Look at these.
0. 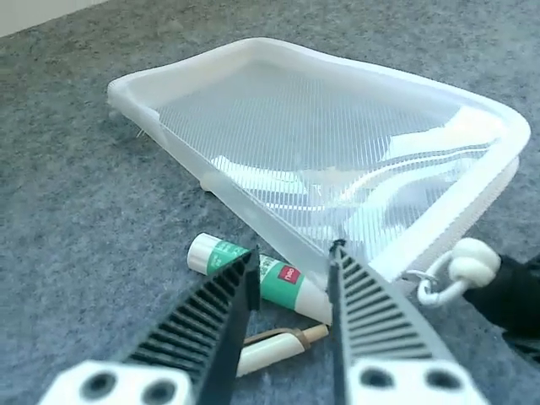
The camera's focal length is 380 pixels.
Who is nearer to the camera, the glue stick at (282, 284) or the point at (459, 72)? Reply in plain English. The nearer one is the glue stick at (282, 284).
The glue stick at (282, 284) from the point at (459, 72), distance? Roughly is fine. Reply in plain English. 0.21 m
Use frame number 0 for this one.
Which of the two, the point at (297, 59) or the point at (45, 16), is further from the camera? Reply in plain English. The point at (45, 16) is the farther one.
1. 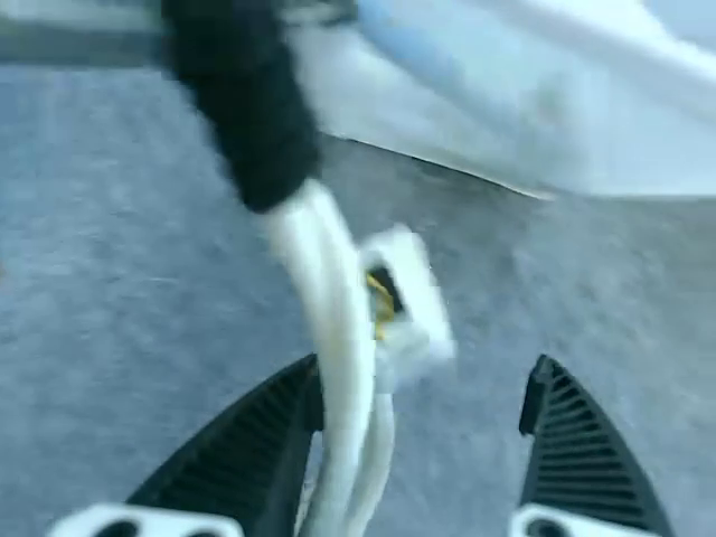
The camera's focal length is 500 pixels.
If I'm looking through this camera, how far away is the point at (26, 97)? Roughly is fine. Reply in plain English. Roughly 0.22 m from the viewpoint.
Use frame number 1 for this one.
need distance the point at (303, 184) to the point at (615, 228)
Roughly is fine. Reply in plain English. I'd say 0.23 m.
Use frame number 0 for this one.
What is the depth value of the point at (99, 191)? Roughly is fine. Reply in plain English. The camera is 0.24 m from the point at (99, 191).
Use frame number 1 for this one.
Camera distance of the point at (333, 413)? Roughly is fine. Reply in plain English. About 0.10 m from the camera.
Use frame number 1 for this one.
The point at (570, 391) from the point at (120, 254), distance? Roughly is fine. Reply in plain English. Just about 0.18 m.
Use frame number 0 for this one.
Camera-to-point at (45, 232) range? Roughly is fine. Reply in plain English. 0.23 m.
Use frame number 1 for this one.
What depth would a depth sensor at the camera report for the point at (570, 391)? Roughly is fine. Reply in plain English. About 0.11 m from the camera.
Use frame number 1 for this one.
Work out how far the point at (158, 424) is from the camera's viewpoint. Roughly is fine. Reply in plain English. About 0.19 m from the camera.
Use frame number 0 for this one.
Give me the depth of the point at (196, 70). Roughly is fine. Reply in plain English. I'd estimate 0.28 m.
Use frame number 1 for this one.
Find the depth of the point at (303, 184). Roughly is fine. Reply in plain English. Around 0.10 m.
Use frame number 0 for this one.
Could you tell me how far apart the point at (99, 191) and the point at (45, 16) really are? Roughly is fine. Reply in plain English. Just about 0.26 m.
